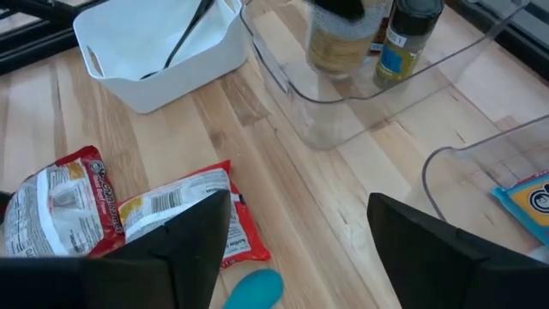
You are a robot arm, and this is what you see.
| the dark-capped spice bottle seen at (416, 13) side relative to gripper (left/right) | Right. |
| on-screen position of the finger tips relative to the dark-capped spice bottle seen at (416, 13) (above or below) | Below. |
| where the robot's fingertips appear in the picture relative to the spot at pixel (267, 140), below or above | Below. |
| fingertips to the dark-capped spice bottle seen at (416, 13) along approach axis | 19.9 cm. |
